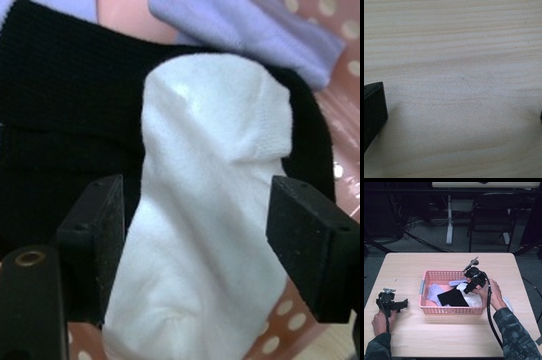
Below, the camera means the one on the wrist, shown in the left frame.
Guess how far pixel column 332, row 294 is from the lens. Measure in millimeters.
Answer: It's roughly 73 mm from the lens.
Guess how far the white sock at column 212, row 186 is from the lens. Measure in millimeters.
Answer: It's roughly 132 mm from the lens.
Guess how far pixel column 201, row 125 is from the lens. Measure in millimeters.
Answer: It's roughly 142 mm from the lens.
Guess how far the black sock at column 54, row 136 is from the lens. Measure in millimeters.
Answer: It's roughly 155 mm from the lens.
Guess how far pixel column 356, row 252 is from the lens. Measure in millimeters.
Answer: It's roughly 70 mm from the lens.
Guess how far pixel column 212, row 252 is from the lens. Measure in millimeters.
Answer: It's roughly 131 mm from the lens.
